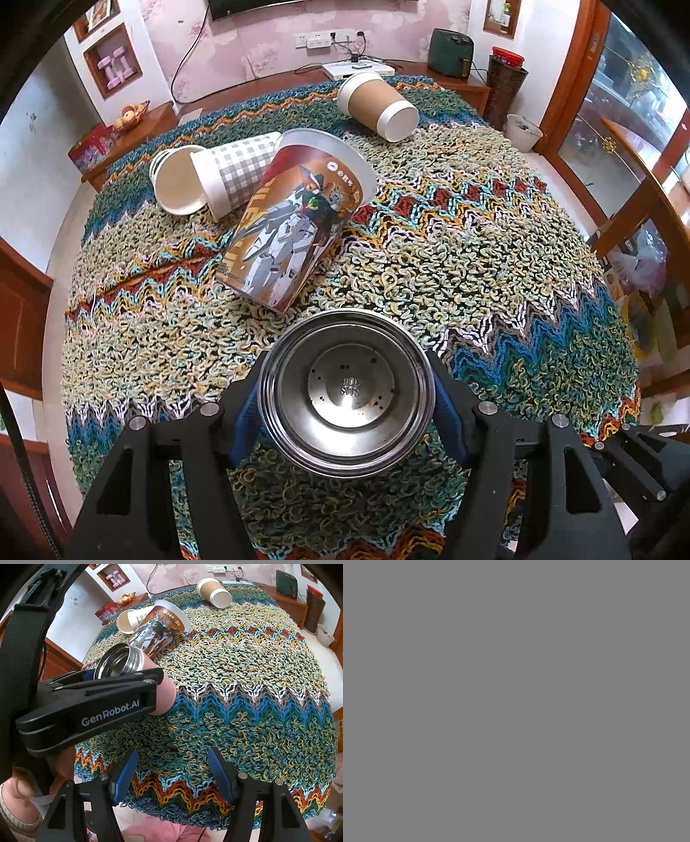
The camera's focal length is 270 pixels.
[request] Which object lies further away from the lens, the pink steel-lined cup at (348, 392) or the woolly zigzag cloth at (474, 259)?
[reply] the woolly zigzag cloth
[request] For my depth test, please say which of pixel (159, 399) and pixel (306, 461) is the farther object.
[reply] pixel (159, 399)
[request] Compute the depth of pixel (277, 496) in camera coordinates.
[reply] about 0.136 metres
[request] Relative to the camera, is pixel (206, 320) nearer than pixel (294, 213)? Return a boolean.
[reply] false
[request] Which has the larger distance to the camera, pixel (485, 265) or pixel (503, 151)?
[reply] pixel (503, 151)
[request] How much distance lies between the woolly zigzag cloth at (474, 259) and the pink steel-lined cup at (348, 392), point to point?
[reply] about 0.167 metres
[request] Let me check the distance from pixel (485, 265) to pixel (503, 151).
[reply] about 0.196 metres
